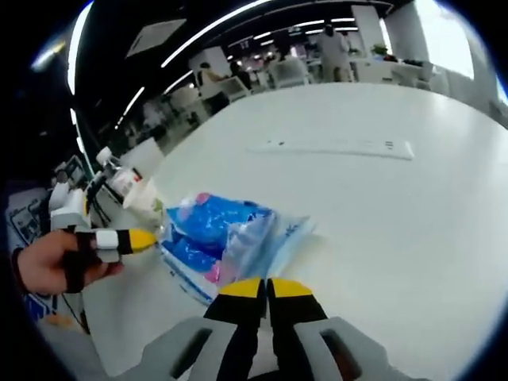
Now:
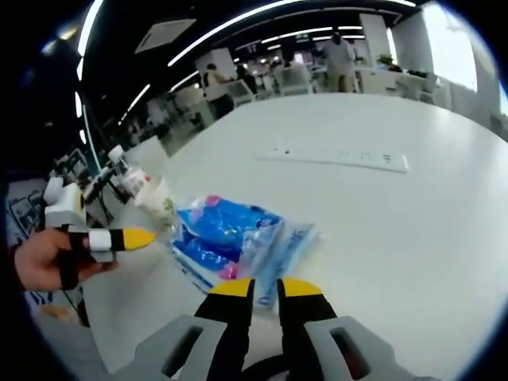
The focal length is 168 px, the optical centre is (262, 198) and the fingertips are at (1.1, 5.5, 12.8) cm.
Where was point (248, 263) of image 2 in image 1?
[235, 262]
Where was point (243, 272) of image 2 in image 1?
[230, 272]
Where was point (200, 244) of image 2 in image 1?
[188, 243]
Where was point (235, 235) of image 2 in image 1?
[221, 231]
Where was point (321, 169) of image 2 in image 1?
[318, 159]
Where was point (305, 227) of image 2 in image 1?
[300, 221]
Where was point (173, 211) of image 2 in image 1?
[162, 212]
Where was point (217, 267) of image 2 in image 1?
[203, 267]
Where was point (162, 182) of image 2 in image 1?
[150, 182]
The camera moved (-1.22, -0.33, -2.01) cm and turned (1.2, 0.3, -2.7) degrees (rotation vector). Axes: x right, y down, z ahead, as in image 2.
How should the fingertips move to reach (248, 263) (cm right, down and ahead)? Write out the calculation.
Match in image 1: (235, 262)
Lens distortion: too large to triangulate
Depth ≈ 15.1 cm
Right of the camera ≈ -1.3 cm
Down from the camera ≈ 6.2 cm
From the fingertips = (right, down, depth) − fingertips = (-1.3, 6.2, 15.1) − (1.1, 5.5, 12.8) = (-2.4, 0.7, 2.3) cm
Between the fingers? no
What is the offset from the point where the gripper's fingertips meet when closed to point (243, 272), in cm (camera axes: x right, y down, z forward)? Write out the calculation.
Match in image 1: (230, 272)
Lens distortion: too large to triangulate
Depth ≈ 14.9 cm
Right of the camera ≈ -1.8 cm
Down from the camera ≈ 7.1 cm
From the fingertips = (right, down, depth) − fingertips = (-1.8, 7.1, 14.9) − (1.1, 5.5, 12.8) = (-2.9, 1.6, 2.1) cm
Between the fingers? no
